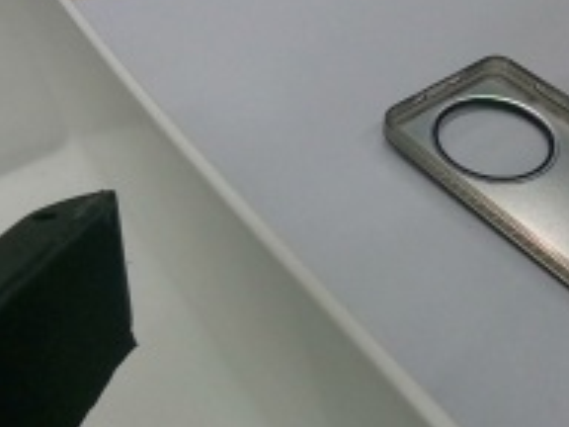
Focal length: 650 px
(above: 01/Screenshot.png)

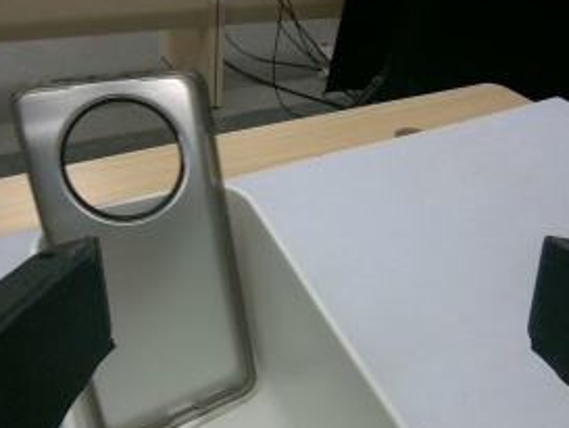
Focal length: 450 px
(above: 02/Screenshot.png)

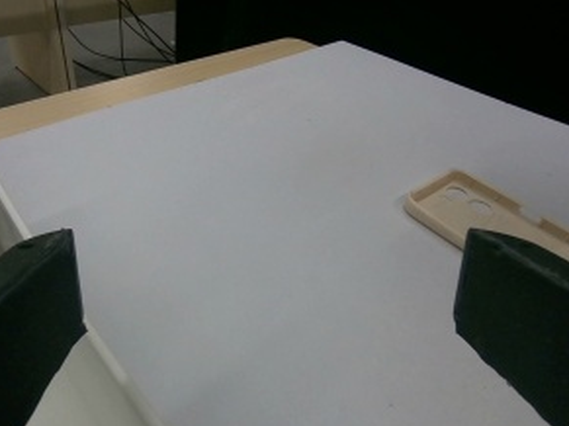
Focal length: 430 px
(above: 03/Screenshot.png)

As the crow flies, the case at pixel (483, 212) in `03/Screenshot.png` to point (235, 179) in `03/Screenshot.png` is 20.9 cm.
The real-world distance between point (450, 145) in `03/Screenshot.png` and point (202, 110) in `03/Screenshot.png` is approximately 25.7 cm.
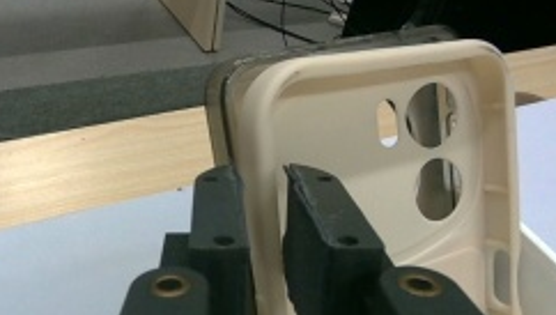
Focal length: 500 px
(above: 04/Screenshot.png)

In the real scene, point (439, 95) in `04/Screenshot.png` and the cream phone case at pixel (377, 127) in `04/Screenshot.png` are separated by 2.2 cm, point to point.
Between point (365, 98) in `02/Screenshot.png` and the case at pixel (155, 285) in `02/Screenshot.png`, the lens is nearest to the case at pixel (155, 285) in `02/Screenshot.png`.
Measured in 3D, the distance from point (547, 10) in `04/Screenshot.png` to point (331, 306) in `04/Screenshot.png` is 138.4 cm.
